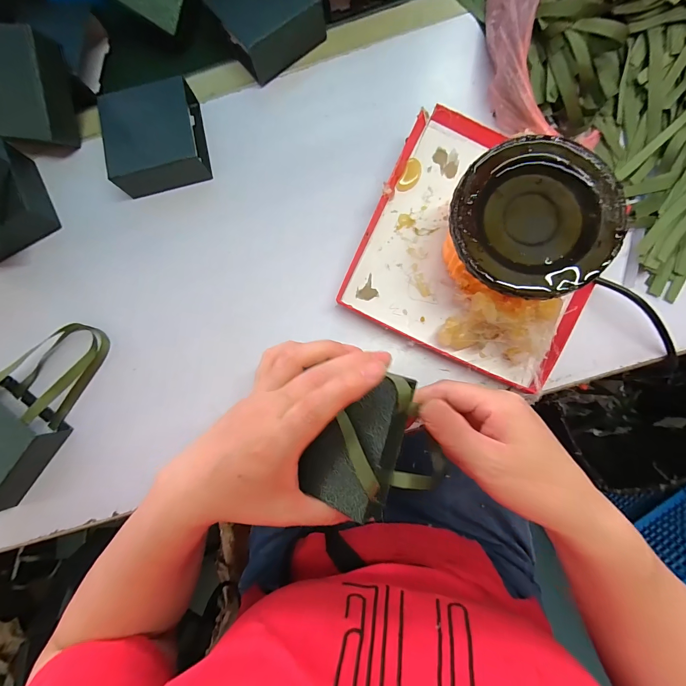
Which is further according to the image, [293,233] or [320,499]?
[293,233]

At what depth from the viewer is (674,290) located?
29.6 cm

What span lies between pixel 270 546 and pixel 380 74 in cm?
57.1

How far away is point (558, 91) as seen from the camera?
30.0cm

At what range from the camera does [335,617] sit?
214 mm

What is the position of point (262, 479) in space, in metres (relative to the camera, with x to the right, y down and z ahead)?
(-0.050, 0.084, 0.201)

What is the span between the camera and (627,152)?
31.0cm

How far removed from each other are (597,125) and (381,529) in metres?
0.46

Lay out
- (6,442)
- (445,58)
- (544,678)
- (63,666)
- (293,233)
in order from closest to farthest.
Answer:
(544,678) → (63,666) → (6,442) → (445,58) → (293,233)

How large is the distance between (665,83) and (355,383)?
40.7 centimetres

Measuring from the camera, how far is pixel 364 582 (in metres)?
0.25

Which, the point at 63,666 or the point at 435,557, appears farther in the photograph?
the point at 435,557

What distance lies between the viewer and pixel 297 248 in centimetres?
48.1

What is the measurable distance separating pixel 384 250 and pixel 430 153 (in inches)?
3.98

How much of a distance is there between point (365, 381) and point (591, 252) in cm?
18.7

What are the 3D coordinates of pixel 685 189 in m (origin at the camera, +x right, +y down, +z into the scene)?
(0.304, -0.136, 0.290)

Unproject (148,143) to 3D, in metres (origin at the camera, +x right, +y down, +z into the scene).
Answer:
(-0.188, -0.193, 0.317)

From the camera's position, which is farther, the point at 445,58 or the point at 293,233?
the point at 293,233

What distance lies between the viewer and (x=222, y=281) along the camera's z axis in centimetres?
49.9

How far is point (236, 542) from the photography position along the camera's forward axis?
55.5cm

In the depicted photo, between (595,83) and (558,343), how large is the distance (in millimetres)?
250

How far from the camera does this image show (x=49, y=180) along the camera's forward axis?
363 mm

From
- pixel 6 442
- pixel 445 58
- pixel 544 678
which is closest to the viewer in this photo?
pixel 544 678
